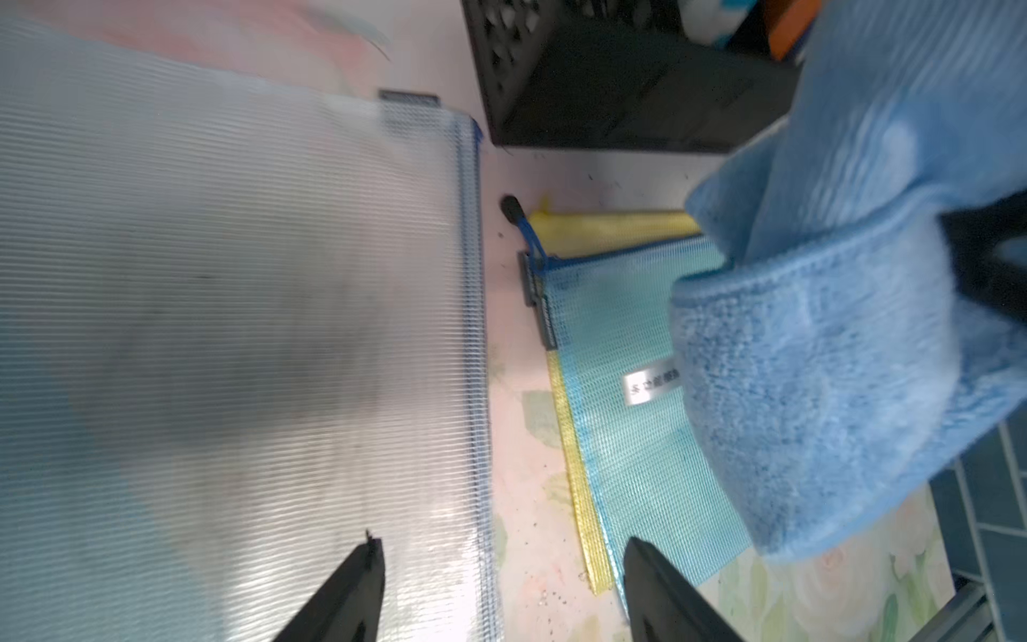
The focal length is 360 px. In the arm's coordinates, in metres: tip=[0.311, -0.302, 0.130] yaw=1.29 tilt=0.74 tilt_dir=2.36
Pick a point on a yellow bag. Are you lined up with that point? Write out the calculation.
Yellow bag: at (611, 228)
Going straight down, the gripper lands at: (419, 473)
Offset right in the image: about 0.131 m
Offset up in the image: about 0.154 m
Image right, in the arm's axes = (cos(yaw), sin(yaw)) = (cos(1.29), sin(1.29)) = (0.277, 0.961)
Image up, in the arm's axes = (-sin(yaw), cos(yaw)) = (-0.961, 0.277)
Move = offset right * image right + offset up * image up = 0.131 * (0.277, 0.961) + 0.154 * (-0.961, 0.277) = (-0.112, 0.169) m
Goal = tip + move = (0.311, -0.302) + (-0.112, 0.169) = (0.199, -0.133) m
Distance to move = sqrt((-0.112)^2 + 0.169^2) = 0.203 m
Lined up (within 0.02 m)? 0.203 >= 0.02, so no
